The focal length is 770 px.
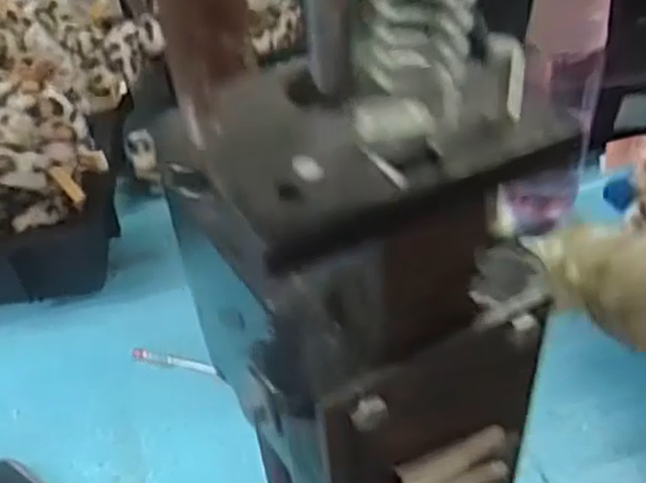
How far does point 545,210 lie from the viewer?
846mm

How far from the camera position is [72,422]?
0.642 metres

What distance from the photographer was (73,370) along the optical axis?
69.3 centimetres

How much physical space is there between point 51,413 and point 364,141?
1.834 ft

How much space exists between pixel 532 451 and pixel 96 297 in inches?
17.38

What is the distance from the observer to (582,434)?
0.606 m

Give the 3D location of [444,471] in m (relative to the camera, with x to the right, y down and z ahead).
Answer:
(0.039, 0.074, 0.239)

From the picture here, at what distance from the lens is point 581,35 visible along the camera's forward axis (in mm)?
704

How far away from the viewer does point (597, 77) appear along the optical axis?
0.726m

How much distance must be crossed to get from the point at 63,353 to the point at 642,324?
59.1cm

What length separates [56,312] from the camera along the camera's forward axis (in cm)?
75.5

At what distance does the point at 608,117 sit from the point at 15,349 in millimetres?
679

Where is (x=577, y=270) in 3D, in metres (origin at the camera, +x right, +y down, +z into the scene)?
(0.091, 0.011, 0.276)

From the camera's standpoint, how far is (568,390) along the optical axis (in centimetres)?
63.5

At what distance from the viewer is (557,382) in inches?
24.98

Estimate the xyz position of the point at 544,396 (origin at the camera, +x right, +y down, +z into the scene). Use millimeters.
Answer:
(184, 131, 631)
